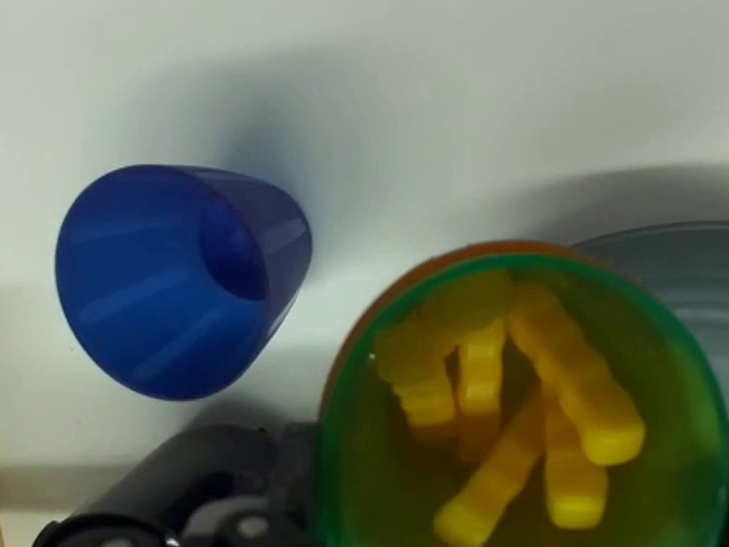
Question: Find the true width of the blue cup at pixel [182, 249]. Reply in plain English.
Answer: In reality, the blue cup at pixel [182, 249] is 8.1 cm wide.

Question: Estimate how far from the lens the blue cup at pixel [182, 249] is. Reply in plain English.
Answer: From where the picture was taken, the blue cup at pixel [182, 249] is about 34.2 cm away.

